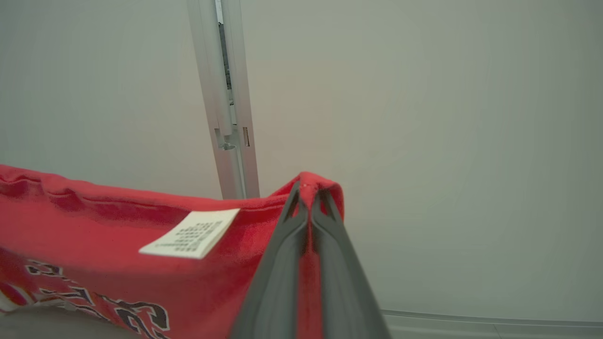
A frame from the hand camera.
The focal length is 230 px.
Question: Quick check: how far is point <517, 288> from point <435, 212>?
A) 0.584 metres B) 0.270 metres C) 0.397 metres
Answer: B

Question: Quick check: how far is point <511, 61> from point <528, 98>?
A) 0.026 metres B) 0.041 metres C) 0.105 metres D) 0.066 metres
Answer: D

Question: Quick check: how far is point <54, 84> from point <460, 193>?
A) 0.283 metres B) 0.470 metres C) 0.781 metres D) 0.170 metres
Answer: C

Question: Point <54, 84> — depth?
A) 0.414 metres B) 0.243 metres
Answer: A

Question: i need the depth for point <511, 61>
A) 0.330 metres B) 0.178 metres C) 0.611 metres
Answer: A

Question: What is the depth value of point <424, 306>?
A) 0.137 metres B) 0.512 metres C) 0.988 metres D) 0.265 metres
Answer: B

